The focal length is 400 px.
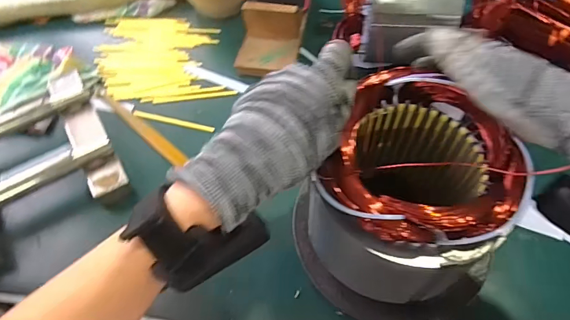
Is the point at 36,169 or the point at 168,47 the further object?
the point at 168,47

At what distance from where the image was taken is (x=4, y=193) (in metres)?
0.423

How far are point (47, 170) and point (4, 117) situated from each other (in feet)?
0.292

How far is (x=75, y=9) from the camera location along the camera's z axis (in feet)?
2.042

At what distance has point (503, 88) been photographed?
9.40 inches

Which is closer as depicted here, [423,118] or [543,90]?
[543,90]

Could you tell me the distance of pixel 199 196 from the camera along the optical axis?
0.719 ft

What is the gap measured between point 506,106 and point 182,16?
0.534m

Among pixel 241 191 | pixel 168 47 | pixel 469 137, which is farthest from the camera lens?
pixel 168 47

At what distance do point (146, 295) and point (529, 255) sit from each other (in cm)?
41.4

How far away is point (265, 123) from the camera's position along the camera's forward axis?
235 millimetres

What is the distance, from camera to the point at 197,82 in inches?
21.38

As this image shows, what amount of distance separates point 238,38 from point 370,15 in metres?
0.214

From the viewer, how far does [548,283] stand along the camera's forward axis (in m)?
0.427

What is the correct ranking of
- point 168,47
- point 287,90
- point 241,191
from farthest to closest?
point 168,47 > point 287,90 > point 241,191

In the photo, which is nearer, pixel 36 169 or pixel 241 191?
pixel 241 191

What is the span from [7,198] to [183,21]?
0.340 metres

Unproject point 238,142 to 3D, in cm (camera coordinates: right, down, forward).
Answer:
(-2.7, -1.0, 23.3)

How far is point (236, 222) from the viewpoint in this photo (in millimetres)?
227

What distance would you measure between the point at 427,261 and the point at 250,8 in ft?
1.314

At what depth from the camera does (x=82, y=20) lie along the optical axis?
612mm

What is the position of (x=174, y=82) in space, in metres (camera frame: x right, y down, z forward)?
(-0.150, -0.107, 0.544)

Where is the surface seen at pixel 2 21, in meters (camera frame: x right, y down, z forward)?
(-0.423, -0.210, 0.602)
